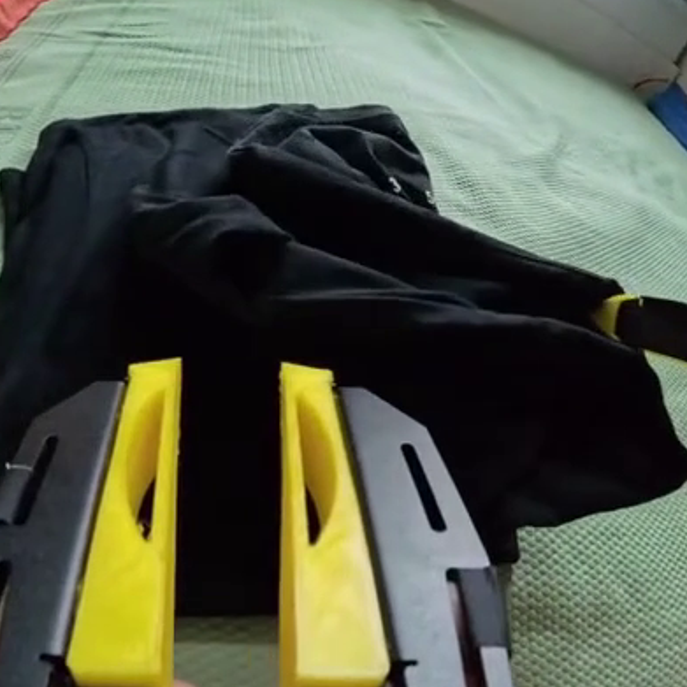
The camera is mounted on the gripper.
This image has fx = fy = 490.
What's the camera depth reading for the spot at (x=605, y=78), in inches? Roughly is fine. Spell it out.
Sixty-one inches
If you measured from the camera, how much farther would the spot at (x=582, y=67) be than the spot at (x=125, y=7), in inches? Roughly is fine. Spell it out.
Thirty-four inches
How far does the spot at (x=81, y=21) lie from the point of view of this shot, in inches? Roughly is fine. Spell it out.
Twenty-three inches
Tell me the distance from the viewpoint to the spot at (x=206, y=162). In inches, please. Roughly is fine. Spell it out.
Thirteen inches
